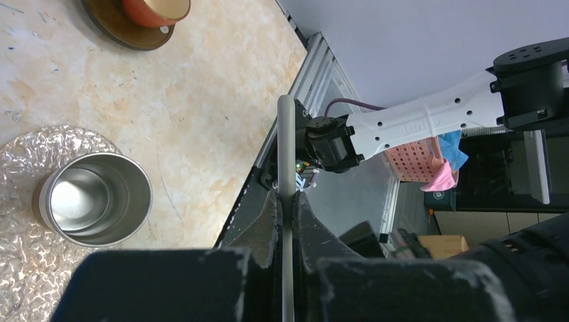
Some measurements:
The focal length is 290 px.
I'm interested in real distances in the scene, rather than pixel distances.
Question: What is the Euclidean distance between the spot at pixel <106, 28> and the spot at pixel <3, 184>?
Answer: 17.8cm

Question: hey which is further back, the spot at pixel <106, 28> or the spot at pixel <3, 184>
Answer: The spot at pixel <106, 28>

Question: what depth is the spot at pixel <277, 224> at
Answer: 10.0cm

Question: Report the depth value at the spot at pixel <61, 100>.
Answer: 28.9cm

Question: distance from camera to the spot at pixel <295, 227>?
Answer: 9.8cm

Question: distance camera the spot at pixel <86, 106>
Answer: 30.6cm

